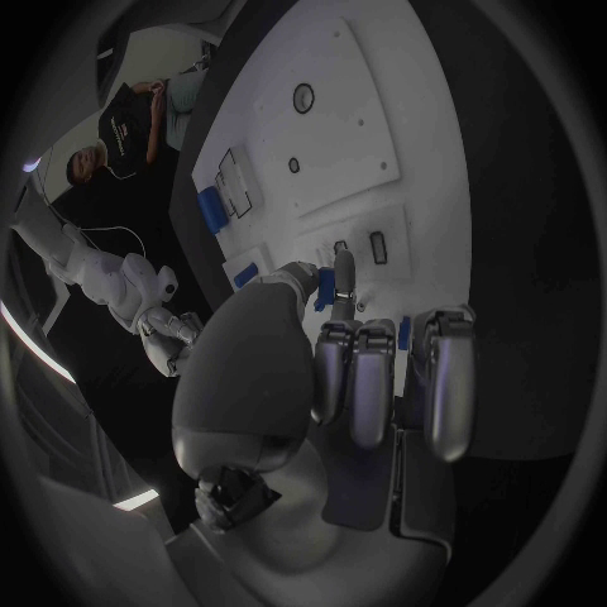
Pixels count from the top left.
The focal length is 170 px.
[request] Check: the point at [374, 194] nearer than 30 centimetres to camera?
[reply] Yep.
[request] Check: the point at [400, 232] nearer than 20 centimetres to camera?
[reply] Yep.
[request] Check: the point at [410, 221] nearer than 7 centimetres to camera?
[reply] Nope.
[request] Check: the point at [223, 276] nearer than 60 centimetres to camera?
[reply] Yep.
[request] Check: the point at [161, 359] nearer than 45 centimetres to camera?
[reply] Yep.
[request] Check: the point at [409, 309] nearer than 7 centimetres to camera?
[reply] Nope.
